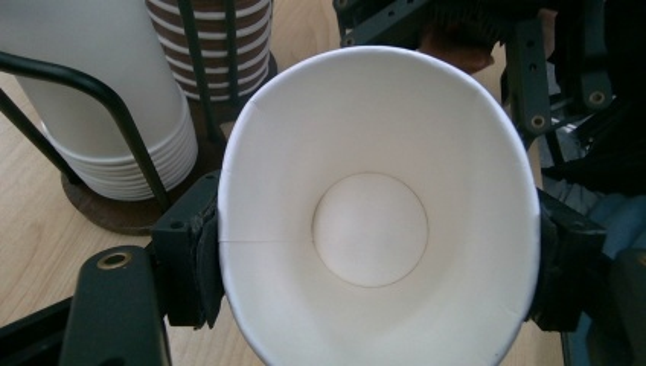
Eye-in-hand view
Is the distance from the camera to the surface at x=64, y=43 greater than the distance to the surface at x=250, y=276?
Yes.
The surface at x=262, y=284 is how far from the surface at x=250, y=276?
Roughly 4 mm.
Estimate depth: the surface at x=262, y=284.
Estimated at 82 mm.
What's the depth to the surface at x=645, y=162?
About 285 mm from the camera.
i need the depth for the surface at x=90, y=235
Roughly 208 mm from the viewpoint.
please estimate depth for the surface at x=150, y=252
Its depth is about 69 mm.
